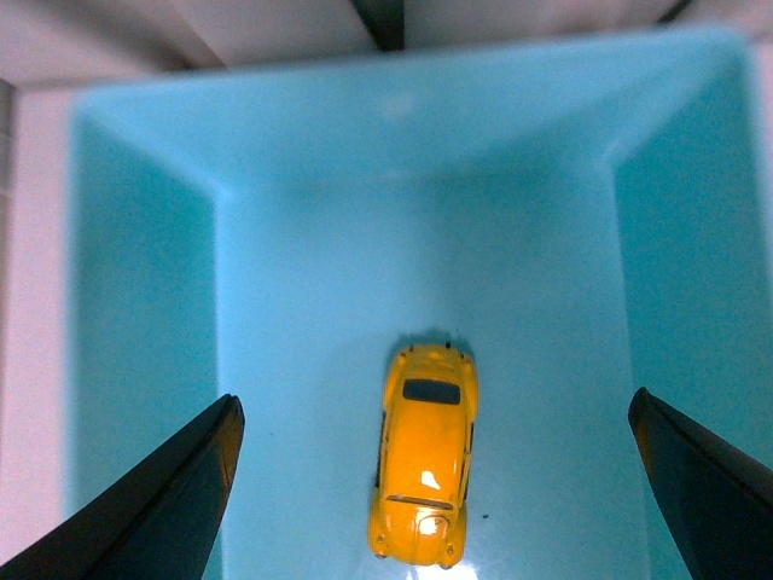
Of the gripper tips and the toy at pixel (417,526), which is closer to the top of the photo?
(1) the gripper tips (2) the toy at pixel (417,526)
(1)
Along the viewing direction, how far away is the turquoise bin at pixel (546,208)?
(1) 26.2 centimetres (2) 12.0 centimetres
(1)
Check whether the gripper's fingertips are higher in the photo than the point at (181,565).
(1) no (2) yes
(2)
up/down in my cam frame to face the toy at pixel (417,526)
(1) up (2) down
(2)
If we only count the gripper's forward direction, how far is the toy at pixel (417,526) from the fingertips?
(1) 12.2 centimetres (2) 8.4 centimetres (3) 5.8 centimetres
(3)
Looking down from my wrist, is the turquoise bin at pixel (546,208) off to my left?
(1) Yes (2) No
(2)
